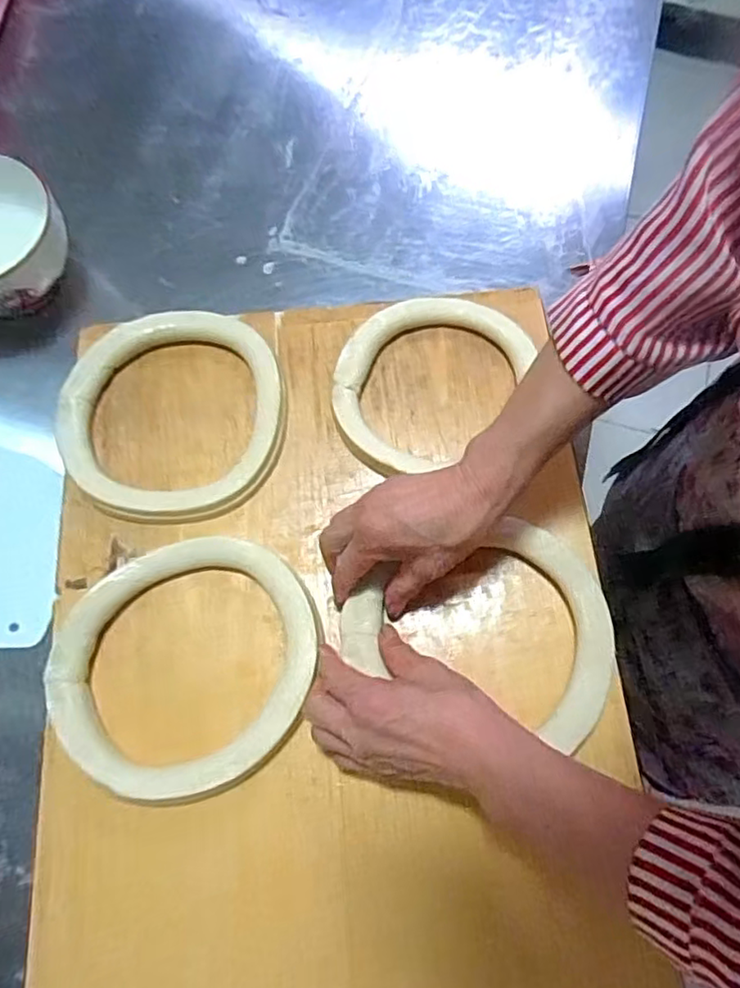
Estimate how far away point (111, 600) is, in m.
0.417
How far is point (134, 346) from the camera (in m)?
0.482
